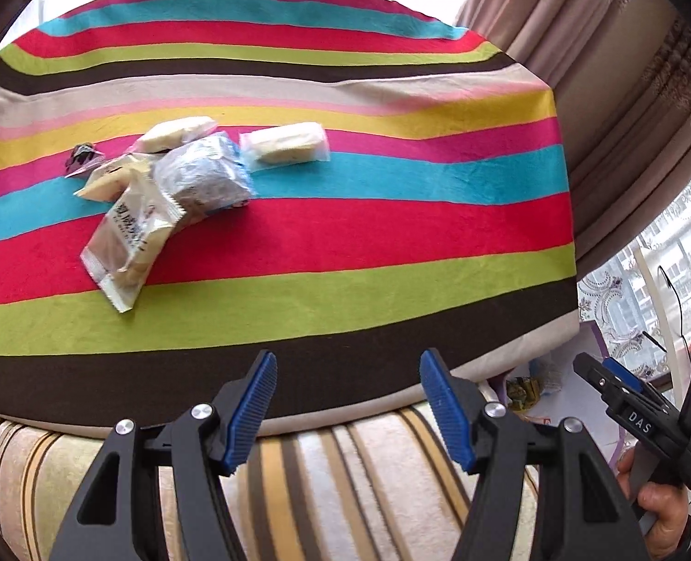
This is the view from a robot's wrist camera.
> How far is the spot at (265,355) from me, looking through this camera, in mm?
about 112 mm
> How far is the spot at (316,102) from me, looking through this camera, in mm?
about 310 mm
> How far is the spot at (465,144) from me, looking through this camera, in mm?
about 319 mm
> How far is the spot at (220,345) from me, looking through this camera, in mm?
about 151 mm
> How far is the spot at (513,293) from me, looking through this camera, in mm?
about 248 mm
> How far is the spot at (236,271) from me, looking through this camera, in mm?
about 176 mm
